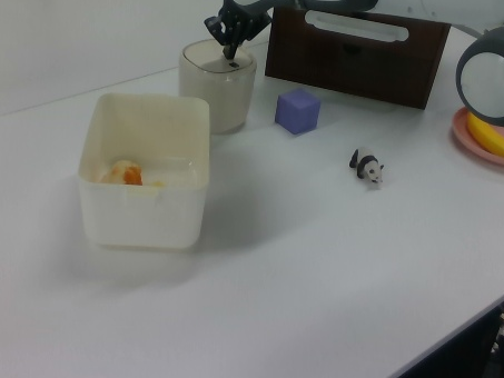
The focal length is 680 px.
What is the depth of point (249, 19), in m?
1.166
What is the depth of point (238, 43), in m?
1.215
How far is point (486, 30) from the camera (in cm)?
75.6
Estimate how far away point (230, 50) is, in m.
1.223
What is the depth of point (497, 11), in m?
0.718
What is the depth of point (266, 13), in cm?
119.5
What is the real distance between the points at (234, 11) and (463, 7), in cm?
46.2
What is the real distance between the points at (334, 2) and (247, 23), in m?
0.352
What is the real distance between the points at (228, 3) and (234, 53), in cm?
13.2
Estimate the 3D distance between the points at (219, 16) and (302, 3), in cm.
30.5
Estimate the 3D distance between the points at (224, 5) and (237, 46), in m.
0.105
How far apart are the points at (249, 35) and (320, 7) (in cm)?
36.8
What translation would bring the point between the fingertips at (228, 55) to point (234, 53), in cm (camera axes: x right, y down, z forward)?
1.0, -0.1, -1.4
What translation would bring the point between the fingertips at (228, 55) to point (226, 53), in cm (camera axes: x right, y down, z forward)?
-0.4, -0.1, -1.7
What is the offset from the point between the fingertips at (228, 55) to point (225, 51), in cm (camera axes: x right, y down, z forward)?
-0.6, -0.4, -2.3
